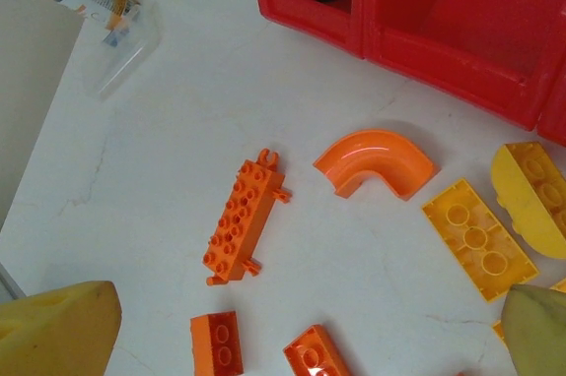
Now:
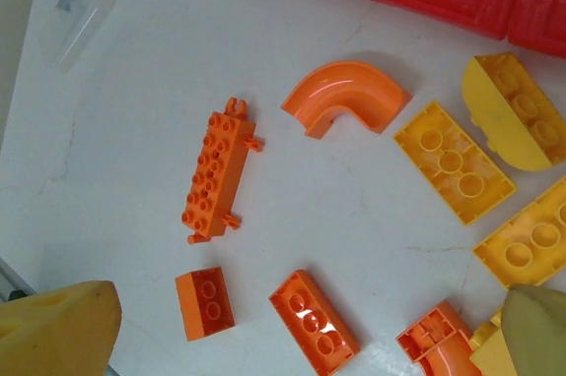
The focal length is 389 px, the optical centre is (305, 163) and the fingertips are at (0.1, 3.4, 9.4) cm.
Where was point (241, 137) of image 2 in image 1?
[270, 187]
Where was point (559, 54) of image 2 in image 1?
out of view
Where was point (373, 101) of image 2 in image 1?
[403, 170]
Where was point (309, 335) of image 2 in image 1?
out of view
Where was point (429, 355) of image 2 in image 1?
out of view
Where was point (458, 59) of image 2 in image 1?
[487, 141]
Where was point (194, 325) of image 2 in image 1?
[205, 369]
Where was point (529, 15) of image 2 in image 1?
[558, 114]
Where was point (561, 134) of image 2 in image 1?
out of view
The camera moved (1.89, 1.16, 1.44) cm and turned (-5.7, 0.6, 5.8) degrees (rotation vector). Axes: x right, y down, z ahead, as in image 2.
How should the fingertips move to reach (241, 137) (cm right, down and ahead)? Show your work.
Match in image 1: (270, 187)
Lens distortion: small
Without the rotation = (270, 187) rotated by (5.7, -0.6, -5.8) degrees = (267, 152)
Shift in x = 267 − 241 = 26 px
Pixels from centre = 267 − 305 = -38 px
Depth = (focal length × move right − pixels from centre × move ahead) / shift = (389 × 1.89 − (-38) × 1.44) / 26 = (735.21 − (-54.72)) / 26 = 789.93 / 26 = 30.4 cm
Right of the camera = (x − centre x) × depth / focal length = (241 − 305) × 30.4 / 389 = -5.0 cm
Down from the camera = (y − centre y) × depth / focal length = (137 − 163) × 30.4 / 389 = -2.0 cm
Offset = (right, down, depth) − fingertips = (-5.0, -2.0, 30.4) − (0.1, 3.4, 9.4) = (-5.1, -5.4, 21.0) cm
Would the fingertips close on that exact spot? no
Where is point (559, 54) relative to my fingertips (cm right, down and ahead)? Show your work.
Match in image 1: out of view, so can't triangulate
Depth by eye ≈ 17.6 cm
Right of the camera = (x − centre x) × depth / focal length = (559 − 305) × 17.6 / 389 = 11.5 cm
Down from the camera = (y − centre y) × depth / focal length = (54 − 163) × 17.6 / 389 = -4.9 cm
Offset = (right, down, depth) − fingertips = (11.5, -4.9, 17.6) − (0.1, 3.4, 9.4) = (11.4, -8.3, 8.2) cm
Would the fingertips close on that exact spot? no
